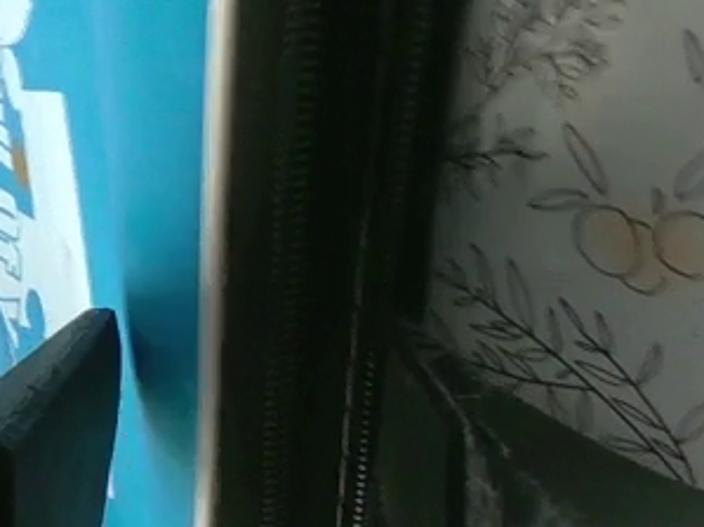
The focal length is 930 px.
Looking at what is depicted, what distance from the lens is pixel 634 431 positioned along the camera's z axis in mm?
124

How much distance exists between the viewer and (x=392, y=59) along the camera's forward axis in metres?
0.124

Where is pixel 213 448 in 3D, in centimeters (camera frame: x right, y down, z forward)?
(-2.1, 2.8, 13.8)

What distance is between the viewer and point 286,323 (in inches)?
5.24

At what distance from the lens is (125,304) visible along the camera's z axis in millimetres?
153

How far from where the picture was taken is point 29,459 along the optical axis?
3.54 inches

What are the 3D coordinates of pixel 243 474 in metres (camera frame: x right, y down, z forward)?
(-0.017, 0.032, 0.140)

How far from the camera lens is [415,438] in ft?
0.374

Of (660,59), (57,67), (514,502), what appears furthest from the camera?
(57,67)

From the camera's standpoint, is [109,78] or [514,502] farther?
[109,78]

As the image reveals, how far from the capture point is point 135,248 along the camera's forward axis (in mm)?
146

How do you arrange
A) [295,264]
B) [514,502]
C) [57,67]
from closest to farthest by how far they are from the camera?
[514,502] < [295,264] < [57,67]

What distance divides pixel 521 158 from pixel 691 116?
24mm

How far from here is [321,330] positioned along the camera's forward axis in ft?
0.447

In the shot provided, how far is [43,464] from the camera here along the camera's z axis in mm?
97

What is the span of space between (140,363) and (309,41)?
0.211 ft

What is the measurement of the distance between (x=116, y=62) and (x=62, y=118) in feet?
0.088

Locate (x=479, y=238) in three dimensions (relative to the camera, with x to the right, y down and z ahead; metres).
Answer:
(0.018, -0.004, 0.135)

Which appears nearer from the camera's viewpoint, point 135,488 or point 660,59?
point 660,59

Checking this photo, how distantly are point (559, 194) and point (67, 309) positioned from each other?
0.103m

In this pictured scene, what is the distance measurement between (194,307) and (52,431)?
3.6cm

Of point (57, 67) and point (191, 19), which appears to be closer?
point (191, 19)
